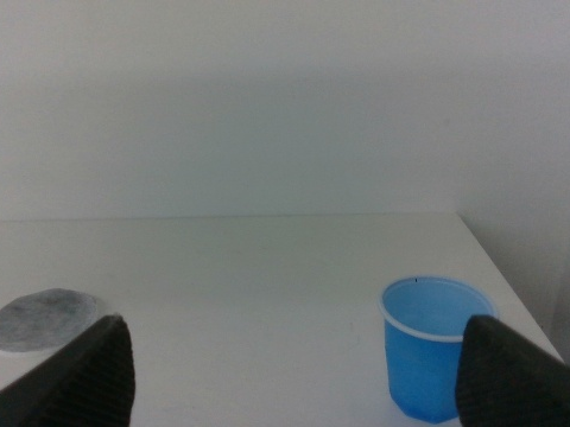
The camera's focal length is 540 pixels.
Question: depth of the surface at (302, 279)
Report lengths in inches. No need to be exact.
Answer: I'd estimate 20 in.

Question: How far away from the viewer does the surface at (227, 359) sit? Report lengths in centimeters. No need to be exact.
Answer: 41 cm or so.

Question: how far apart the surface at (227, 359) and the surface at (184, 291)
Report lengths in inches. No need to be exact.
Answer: Roughly 4 in.

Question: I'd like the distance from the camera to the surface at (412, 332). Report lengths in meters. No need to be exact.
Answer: It's roughly 0.31 m from the lens.

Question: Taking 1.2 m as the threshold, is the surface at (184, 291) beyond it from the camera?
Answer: no

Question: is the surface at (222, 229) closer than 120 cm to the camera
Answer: yes

